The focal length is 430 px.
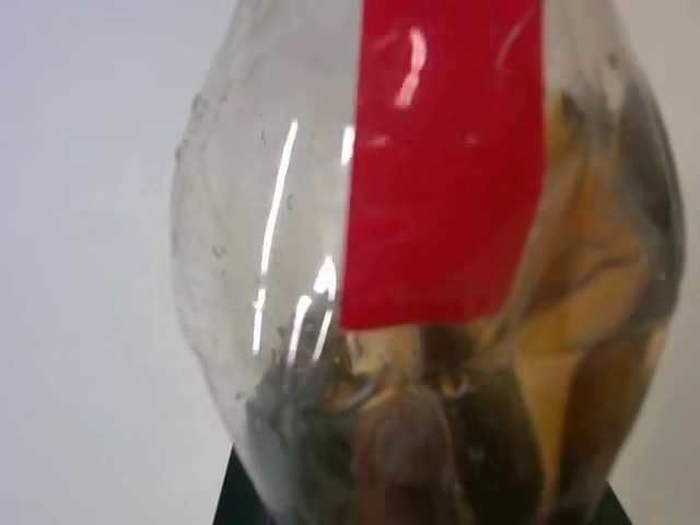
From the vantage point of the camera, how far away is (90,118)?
26.4 cm

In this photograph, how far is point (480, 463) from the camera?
0.203 feet

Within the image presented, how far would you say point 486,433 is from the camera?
0.070 m

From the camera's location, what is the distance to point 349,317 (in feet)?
0.476

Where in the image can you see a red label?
(448, 163)

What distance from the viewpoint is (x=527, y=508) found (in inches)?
2.18

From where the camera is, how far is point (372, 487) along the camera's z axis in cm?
6.0

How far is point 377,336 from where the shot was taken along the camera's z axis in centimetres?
11.9

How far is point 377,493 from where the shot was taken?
57 millimetres
